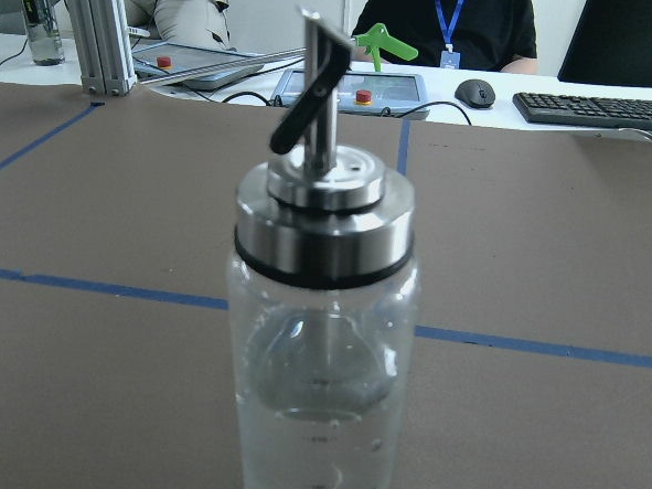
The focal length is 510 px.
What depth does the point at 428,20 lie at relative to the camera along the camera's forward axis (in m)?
1.523

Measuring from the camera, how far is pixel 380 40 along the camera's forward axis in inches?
44.04

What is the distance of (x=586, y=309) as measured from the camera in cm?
36.5

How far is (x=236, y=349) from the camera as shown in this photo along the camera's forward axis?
0.515 ft

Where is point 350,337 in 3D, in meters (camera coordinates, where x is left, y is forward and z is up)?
(-0.007, 0.138, -0.025)

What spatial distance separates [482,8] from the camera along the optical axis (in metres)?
1.520

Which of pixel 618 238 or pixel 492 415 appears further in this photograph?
pixel 618 238

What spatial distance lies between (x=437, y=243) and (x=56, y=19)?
116.4cm

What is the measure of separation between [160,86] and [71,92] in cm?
39.2

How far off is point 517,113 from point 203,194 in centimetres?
76.9

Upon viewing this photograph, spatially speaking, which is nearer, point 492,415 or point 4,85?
point 492,415

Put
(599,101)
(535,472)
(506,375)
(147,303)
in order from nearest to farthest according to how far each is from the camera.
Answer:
(535,472)
(506,375)
(147,303)
(599,101)

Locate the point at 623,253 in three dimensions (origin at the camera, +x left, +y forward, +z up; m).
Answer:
(-0.248, 0.427, -0.007)

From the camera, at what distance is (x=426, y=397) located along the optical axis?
29.2cm

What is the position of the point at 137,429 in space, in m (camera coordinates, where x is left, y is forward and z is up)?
(0.098, 0.265, -0.096)

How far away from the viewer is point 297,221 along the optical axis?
0.128m

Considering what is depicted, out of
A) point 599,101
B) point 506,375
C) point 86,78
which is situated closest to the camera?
point 506,375

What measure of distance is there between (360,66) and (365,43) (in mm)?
98

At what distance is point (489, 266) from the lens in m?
0.403

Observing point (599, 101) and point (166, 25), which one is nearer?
point (599, 101)

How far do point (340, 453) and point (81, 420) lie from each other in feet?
0.566

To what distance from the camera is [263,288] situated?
0.136 m

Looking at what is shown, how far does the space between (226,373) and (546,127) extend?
0.856m
